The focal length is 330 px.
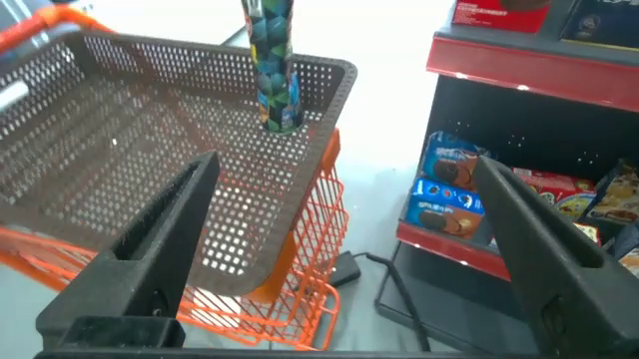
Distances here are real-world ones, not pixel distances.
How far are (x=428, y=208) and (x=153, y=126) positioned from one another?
0.496 meters

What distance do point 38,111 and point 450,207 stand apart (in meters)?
0.725

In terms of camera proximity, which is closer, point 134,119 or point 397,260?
point 134,119

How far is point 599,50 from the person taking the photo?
345 mm

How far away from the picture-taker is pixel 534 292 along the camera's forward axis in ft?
0.291

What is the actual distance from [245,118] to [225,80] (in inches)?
3.17

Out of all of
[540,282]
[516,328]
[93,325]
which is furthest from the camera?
[516,328]

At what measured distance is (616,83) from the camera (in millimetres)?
337

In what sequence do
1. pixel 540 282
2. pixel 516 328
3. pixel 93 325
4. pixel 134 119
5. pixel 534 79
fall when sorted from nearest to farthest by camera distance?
pixel 93 325, pixel 540 282, pixel 534 79, pixel 134 119, pixel 516 328

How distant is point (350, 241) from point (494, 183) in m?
1.041

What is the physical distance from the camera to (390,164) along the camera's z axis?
51.95 inches

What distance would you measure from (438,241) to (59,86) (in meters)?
0.748

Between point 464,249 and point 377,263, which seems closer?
point 464,249

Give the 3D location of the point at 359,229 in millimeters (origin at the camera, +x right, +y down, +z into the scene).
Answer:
(132, 171, 1148)

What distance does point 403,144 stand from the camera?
1383mm

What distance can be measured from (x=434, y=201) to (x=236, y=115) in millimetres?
380

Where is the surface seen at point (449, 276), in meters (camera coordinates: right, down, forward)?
(0.370, 0.280, 0.955)

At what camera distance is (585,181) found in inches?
23.41

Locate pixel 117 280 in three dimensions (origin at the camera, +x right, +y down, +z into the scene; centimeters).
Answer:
(-4.6, 2.2, 7.2)

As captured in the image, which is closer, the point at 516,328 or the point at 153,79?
the point at 153,79

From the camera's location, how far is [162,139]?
489mm

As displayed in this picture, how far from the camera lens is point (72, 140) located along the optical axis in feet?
1.625

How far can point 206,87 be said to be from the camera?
1.801 ft
